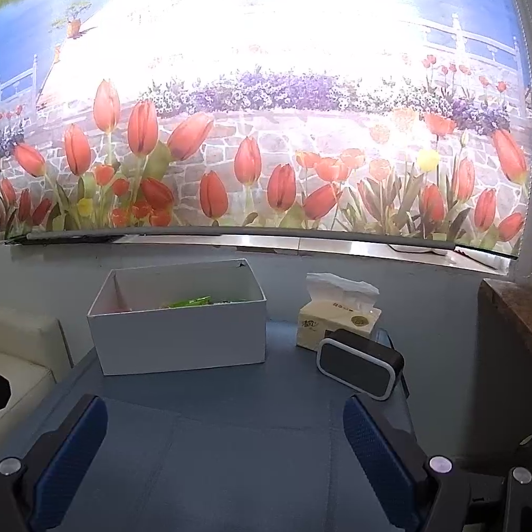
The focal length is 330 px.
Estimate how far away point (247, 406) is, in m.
0.46
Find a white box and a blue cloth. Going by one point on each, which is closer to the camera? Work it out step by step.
White box: pixel (138, 335), depth ≈ 50.3 cm
Blue cloth: pixel (226, 505), depth ≈ 32.0 cm
Comparison: 32.0 < 50.3
Closer: blue cloth
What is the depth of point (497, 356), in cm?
65.1
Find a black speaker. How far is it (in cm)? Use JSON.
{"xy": [369, 367], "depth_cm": 44.4}
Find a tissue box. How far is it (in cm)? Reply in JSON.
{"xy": [320, 319], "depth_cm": 54.0}
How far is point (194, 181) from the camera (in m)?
0.65
